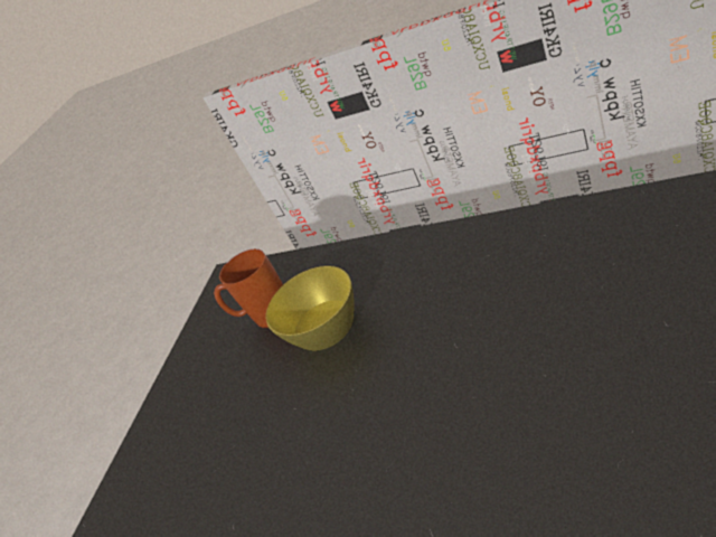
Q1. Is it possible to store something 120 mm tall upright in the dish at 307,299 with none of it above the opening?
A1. no

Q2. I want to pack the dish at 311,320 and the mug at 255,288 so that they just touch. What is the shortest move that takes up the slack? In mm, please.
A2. 15

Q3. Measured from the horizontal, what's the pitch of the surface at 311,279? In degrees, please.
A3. 75

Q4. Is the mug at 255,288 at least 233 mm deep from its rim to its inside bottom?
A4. no

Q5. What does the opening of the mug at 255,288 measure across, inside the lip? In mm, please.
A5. 82

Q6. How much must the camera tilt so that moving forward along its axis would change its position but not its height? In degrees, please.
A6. 36

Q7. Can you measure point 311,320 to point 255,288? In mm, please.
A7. 107

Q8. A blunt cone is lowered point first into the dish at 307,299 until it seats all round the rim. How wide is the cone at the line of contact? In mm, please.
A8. 145

